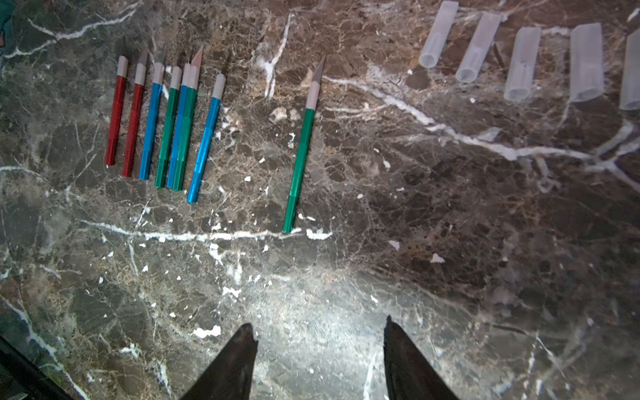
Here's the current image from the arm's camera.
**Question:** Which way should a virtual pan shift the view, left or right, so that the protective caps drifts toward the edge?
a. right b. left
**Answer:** b.

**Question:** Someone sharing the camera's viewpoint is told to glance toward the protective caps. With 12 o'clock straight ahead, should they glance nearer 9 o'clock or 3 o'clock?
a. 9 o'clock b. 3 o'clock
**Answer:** b.

